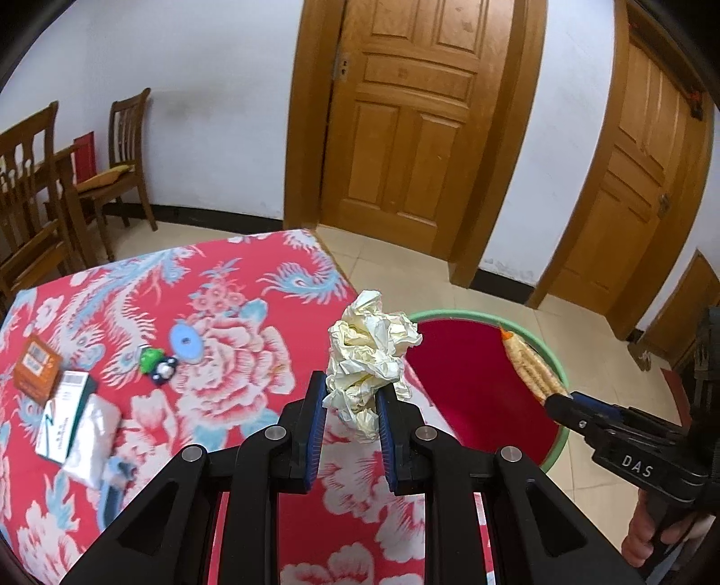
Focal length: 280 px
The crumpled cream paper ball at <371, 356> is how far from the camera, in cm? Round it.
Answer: 11cm
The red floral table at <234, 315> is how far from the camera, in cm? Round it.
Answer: 26cm
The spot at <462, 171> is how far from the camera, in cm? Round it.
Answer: 116cm
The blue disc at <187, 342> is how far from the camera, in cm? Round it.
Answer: 22cm
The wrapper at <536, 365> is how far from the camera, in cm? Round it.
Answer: 17cm
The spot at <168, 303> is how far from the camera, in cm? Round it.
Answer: 25cm
